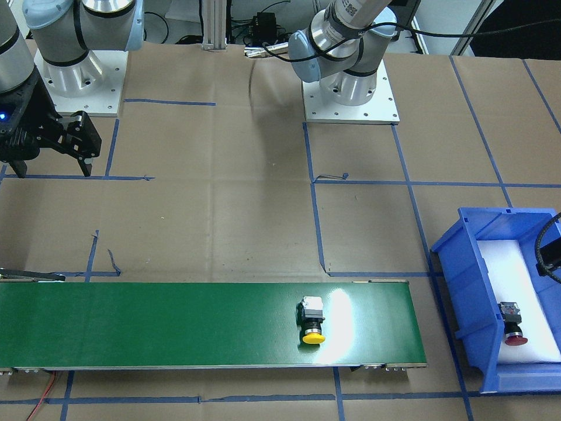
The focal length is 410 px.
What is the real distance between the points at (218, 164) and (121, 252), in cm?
31.2
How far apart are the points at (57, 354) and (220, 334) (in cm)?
27.8
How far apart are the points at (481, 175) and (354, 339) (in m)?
0.59
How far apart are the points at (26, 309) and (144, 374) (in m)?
0.24
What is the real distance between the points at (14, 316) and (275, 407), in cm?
49.4
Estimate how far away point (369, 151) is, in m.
1.04
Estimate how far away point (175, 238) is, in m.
0.90
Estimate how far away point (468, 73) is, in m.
1.22
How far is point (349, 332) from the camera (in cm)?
74.0
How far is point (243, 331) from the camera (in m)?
0.73
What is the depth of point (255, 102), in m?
1.10
